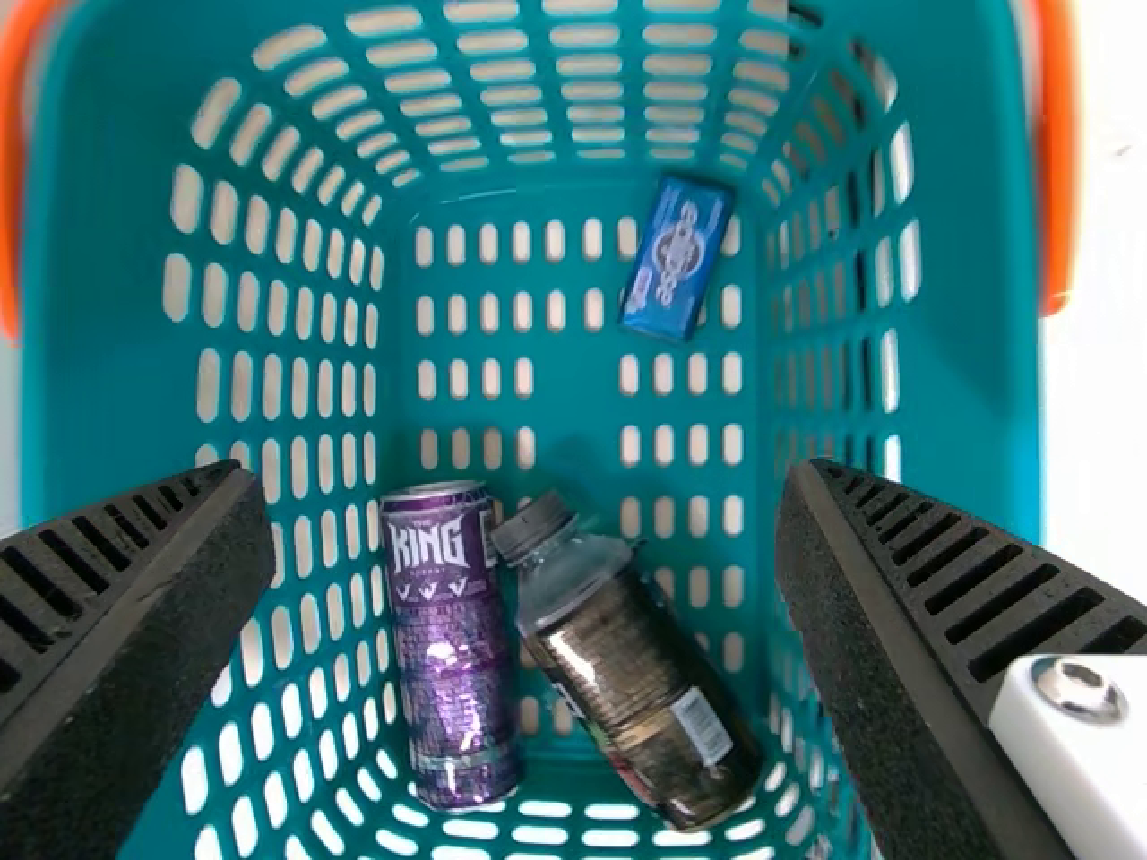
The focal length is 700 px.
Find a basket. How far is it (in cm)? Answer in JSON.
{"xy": [328, 249], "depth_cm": 31.9}
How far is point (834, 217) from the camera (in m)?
0.260
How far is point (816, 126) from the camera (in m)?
0.262
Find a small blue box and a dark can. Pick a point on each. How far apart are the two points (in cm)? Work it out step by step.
Small blue box: at (687, 224), depth ≈ 34.7 cm
Dark can: at (452, 635), depth ≈ 32.9 cm
Offset in the image plane ≈ 22.9 cm
Depth offset = 34.7 - 32.9 = 1.8 cm
Total distance = √(offset in the image plane² + depth offset²) = √(22.9² + 1.8²) = 23.0 cm
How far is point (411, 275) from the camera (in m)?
0.384
